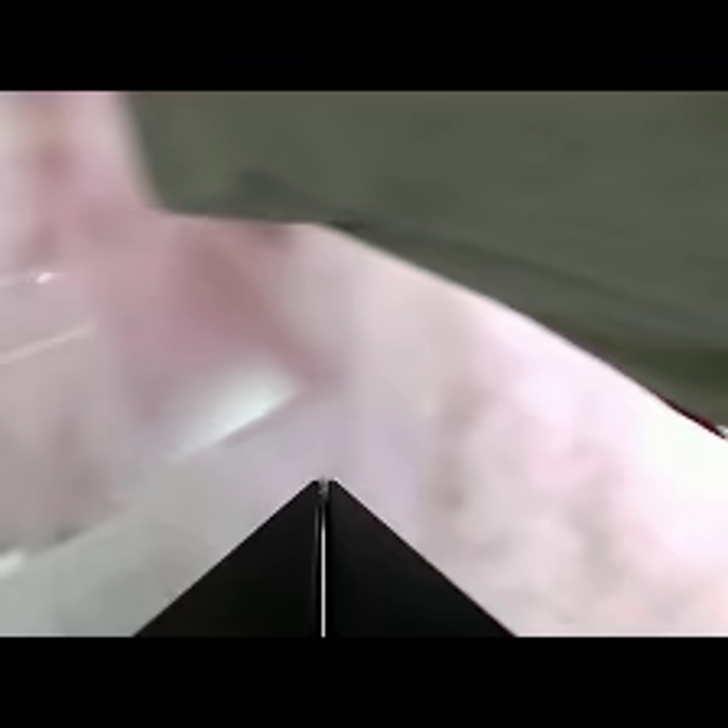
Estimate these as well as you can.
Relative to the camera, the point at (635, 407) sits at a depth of 395 millimeters.
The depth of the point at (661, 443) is 394 millimeters.
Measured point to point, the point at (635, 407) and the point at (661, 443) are 23 millimeters apart.
